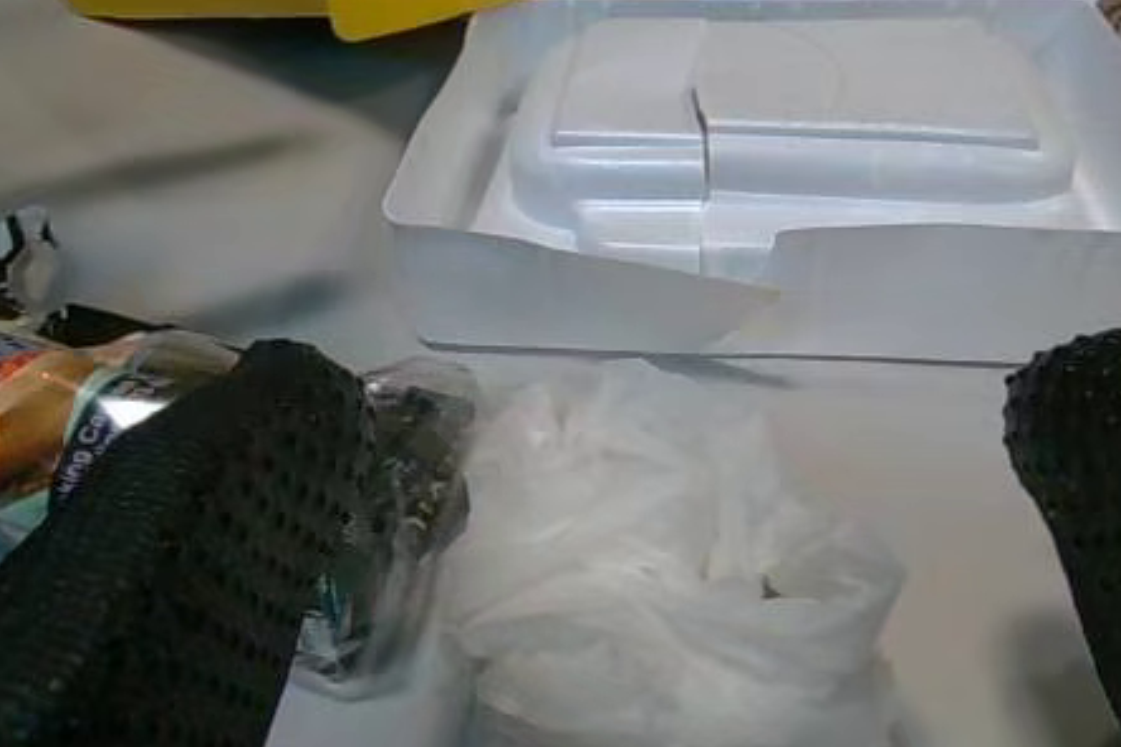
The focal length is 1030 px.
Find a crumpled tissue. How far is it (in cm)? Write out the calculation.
Position in the image: (660, 589)
Endpoints: (452, 629), (894, 566)
Apparent size = sqrt((894 - 452)^2 + (629 - 566)^2) = 446 px
Physical size: about 5.2 cm
Depth = focal length * physical size / apparent size = 1030 * 5.2 / 446 = 12.0 cm
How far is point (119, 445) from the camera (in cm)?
7.6
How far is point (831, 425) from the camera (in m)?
0.169
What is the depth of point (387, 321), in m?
0.198
